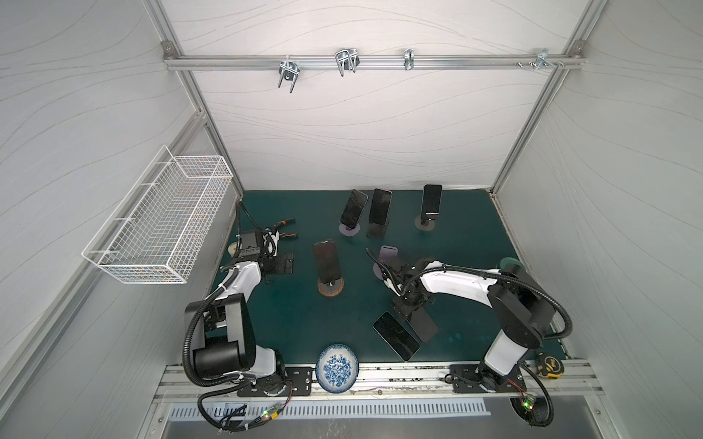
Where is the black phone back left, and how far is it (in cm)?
(352, 212), 129.7 cm
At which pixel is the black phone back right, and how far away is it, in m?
(432, 196), 1.053 m
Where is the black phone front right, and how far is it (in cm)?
(404, 344), 104.9 cm
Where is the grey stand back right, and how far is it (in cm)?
(423, 224), 112.9 cm
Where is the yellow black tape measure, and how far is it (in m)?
(549, 366), 0.754 m
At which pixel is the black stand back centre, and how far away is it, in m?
(376, 231), 1.111 m
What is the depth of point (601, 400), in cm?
73.4
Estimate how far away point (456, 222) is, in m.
1.141
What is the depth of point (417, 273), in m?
0.653
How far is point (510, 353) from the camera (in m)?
0.567
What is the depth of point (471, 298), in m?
0.561
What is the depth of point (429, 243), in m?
1.139
